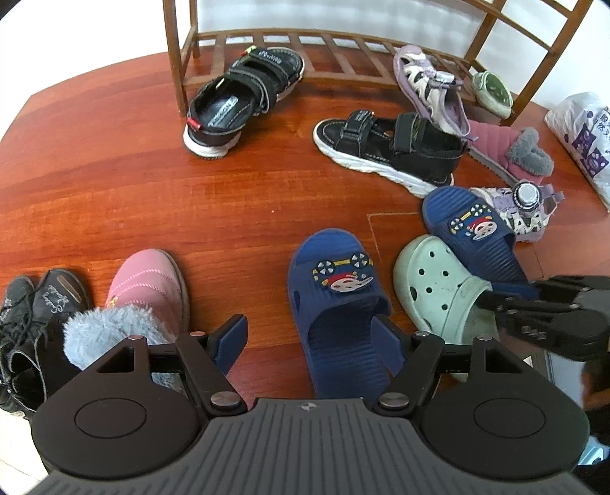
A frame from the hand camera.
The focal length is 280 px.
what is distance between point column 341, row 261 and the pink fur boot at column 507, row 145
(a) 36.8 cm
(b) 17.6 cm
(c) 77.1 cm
a
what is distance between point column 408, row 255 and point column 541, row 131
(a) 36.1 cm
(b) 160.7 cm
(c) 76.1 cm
c
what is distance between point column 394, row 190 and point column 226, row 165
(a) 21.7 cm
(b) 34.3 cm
a
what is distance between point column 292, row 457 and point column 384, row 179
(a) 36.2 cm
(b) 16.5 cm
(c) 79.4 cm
a
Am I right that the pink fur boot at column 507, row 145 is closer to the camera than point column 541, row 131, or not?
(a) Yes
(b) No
a
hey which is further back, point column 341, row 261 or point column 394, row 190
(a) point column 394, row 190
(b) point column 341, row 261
a
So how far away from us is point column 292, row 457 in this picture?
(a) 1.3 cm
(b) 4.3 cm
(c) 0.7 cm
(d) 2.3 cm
b
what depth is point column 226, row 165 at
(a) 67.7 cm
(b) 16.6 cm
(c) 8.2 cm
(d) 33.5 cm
d
